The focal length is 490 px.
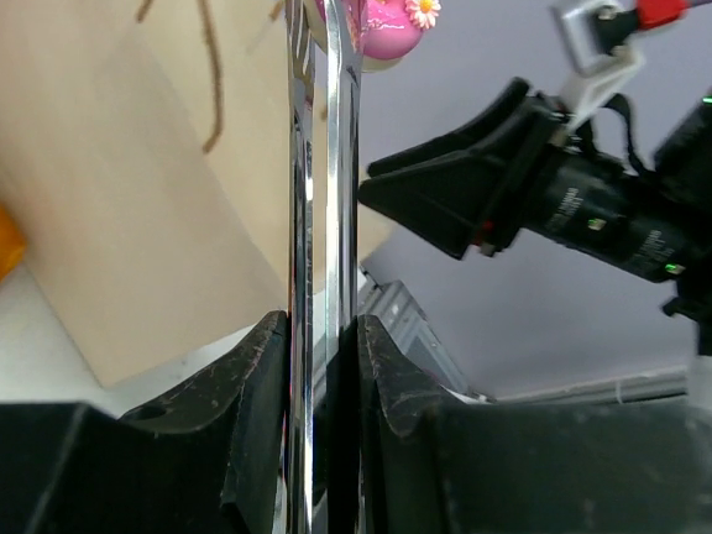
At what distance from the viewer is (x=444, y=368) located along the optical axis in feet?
2.802

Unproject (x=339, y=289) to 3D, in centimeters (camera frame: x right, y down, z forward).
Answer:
(-0.4, 0.6, 12.5)

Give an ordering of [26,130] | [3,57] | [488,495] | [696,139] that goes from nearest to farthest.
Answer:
[488,495]
[696,139]
[3,57]
[26,130]

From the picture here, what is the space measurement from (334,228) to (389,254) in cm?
69.0

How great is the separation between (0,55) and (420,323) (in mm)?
677

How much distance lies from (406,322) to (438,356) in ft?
0.306

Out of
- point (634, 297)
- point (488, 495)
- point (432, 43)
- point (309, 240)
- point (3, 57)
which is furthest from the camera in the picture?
point (634, 297)

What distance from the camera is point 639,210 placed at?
0.281 meters

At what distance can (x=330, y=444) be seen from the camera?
0.113m

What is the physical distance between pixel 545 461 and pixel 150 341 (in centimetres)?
41.5

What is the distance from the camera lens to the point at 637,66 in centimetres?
25.6

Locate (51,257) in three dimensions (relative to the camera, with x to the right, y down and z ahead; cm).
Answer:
(-26.9, -0.8, 41.7)

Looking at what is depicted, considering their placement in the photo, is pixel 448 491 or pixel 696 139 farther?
pixel 696 139

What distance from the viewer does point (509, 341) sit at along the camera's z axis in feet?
2.642

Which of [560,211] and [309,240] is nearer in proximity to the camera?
[309,240]

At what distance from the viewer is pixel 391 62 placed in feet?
0.726

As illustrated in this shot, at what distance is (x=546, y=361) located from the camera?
2.610ft

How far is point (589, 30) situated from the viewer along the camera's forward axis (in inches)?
10.08

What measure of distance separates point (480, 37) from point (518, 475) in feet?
2.106

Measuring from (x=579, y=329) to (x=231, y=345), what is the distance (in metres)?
0.514

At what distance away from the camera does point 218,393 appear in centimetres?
8.5

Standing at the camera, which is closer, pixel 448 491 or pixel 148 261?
pixel 448 491

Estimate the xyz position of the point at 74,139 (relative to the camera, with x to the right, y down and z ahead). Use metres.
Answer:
(-0.196, -0.089, 0.331)
